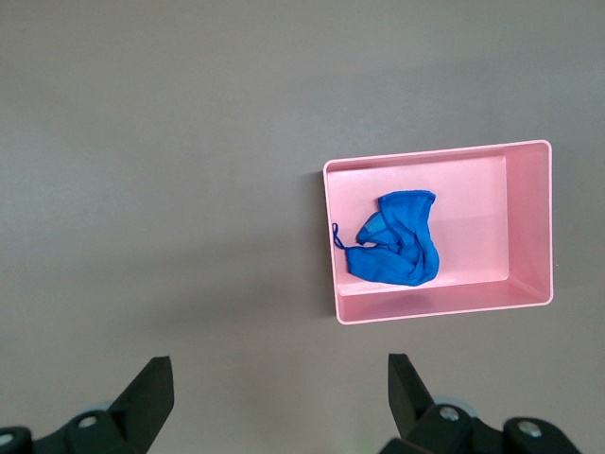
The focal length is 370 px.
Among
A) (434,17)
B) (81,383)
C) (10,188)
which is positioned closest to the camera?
(434,17)

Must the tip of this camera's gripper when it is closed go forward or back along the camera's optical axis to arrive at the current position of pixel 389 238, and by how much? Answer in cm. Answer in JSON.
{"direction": "forward", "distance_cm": 44.8}

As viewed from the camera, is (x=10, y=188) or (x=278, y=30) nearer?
(x=278, y=30)

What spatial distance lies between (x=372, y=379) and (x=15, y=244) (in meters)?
0.678

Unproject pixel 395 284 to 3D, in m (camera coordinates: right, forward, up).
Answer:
(0.153, 0.618, -0.094)

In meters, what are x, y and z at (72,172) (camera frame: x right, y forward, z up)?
(-0.395, 0.617, 0.095)

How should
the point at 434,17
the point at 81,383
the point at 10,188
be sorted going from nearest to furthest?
the point at 434,17 < the point at 10,188 < the point at 81,383

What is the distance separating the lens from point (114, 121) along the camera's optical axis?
60.5cm

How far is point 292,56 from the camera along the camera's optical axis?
1.931 ft

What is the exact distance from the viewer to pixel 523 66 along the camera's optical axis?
588mm

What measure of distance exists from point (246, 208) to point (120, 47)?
330mm

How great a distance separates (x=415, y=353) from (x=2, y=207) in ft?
2.518

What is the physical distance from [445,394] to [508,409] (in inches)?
4.75

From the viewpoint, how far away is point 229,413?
674 mm

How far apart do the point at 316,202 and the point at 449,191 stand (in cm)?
22.6

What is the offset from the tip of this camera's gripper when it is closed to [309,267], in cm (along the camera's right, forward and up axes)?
(1.9, 47.2, -0.7)

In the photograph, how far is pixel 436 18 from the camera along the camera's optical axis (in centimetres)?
57.9

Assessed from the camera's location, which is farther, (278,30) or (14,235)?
(14,235)

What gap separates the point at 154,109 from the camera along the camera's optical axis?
1.973 feet

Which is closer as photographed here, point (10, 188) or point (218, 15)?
point (218, 15)

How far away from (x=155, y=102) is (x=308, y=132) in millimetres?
257

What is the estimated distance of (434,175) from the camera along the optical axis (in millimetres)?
612

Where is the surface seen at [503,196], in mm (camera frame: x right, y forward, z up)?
(336, 616, 55)

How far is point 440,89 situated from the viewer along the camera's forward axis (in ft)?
1.948

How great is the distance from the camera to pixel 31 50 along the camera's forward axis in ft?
1.937

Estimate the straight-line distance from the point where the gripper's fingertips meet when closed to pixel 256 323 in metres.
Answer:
0.504

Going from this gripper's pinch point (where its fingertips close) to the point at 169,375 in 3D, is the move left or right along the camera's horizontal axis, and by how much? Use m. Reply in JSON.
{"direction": "left", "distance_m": 0.045}
